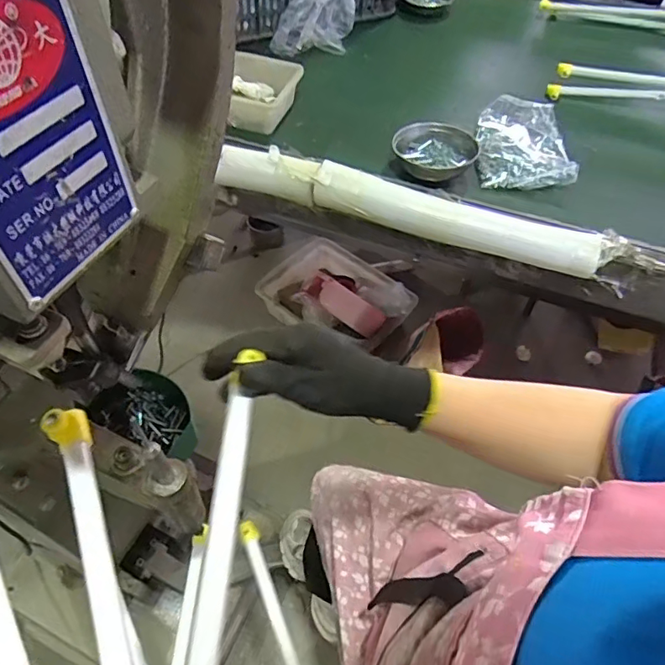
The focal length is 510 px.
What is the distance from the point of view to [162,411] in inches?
26.21

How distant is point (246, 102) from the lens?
3.079 ft

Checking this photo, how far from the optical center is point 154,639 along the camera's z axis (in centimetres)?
112.6

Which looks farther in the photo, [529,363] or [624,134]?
[529,363]

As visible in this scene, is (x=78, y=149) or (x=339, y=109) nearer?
(x=78, y=149)

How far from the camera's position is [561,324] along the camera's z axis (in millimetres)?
1878

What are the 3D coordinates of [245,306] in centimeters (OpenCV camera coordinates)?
(-36.2, -11.0, 211.7)

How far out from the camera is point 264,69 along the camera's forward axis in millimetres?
1012

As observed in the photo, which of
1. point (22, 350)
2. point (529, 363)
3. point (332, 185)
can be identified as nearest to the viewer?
point (22, 350)

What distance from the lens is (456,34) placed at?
53.07 inches

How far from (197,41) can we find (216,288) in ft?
6.047

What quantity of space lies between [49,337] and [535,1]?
1.857 meters

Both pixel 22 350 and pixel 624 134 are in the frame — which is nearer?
pixel 22 350

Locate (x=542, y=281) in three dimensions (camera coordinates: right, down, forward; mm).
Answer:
(377, -91, 911)

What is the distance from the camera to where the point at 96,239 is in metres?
0.229

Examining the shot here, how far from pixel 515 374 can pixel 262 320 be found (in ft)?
3.426

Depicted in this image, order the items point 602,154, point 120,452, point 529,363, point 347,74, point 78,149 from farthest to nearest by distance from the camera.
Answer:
point 529,363
point 347,74
point 602,154
point 120,452
point 78,149

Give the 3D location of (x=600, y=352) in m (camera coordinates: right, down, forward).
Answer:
(0.993, 0.073, 1.881)

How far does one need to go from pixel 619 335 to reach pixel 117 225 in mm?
1994

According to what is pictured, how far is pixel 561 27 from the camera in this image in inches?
57.40

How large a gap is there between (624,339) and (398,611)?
1.720 meters

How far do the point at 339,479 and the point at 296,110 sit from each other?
2.460ft

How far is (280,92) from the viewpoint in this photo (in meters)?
1.061
